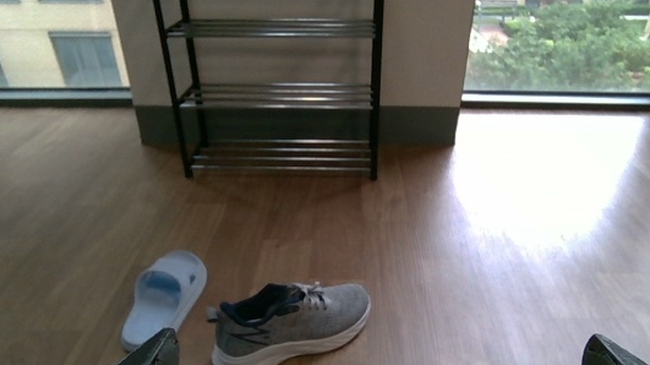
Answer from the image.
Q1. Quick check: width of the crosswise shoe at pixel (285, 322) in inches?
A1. My estimate is 4.2 inches.

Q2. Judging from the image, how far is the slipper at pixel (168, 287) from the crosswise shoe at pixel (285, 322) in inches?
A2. 9.1 inches or so.

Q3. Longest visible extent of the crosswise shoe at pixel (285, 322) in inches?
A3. Probably 9.7 inches.

